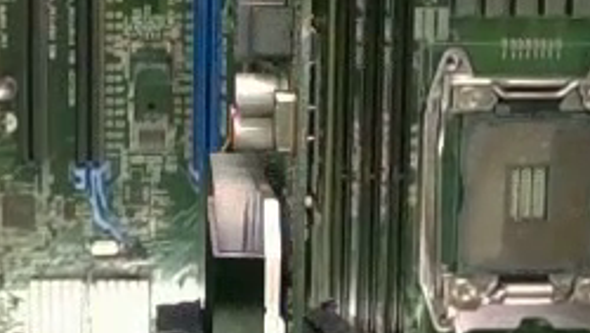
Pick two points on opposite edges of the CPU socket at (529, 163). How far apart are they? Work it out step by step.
Actual size ≈ 8.5 cm
Edges: (529, 76), (529, 315)
Size in pixels = 315 - 76 = 239 px
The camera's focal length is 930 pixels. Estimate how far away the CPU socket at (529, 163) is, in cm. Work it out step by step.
Distance from the camera = focal length × actual size / size in pixels = 930 × 8.5 / 239 = 33.1 cm
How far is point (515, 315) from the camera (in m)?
0.33
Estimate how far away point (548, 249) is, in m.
0.34
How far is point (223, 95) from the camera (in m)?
0.33
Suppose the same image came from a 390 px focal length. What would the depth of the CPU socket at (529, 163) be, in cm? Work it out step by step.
Distance from the camera = focal length × actual size / size in pixels = 390 × 8.5 / 239 = 13.9 cm
